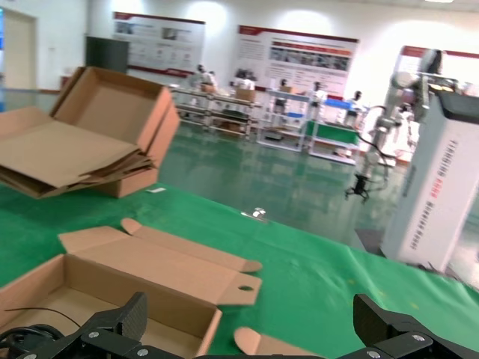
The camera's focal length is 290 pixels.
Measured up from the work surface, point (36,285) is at 1.4 inches.
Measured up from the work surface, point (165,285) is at 2.2 inches.
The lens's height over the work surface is 13.3 inches.
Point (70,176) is 4.4 inches above the work surface.
